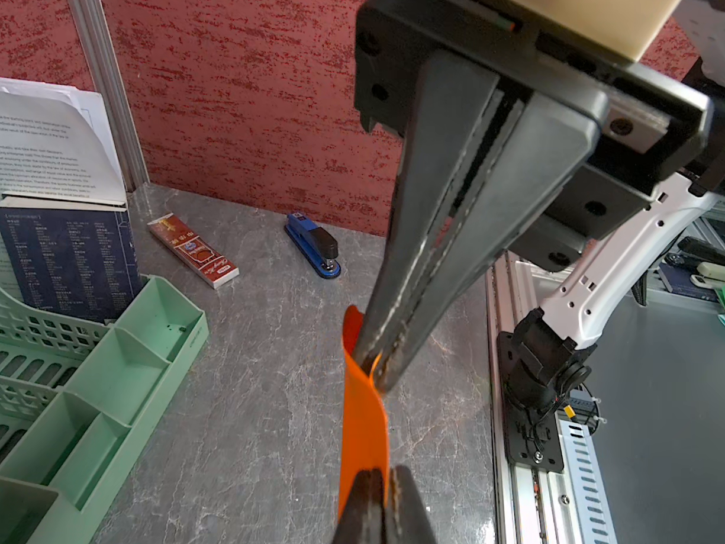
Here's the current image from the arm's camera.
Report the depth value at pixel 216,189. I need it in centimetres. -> The depth is 84.7 centimetres.
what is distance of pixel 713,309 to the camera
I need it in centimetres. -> Pixel 713,309 sits about 73.1 centimetres away.
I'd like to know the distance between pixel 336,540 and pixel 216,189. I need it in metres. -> About 0.854 metres.
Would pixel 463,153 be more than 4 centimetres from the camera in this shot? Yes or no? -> Yes
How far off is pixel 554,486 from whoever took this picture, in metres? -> Estimated at 0.484 metres.
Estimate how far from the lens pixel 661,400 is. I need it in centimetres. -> Estimated at 58.4 centimetres.
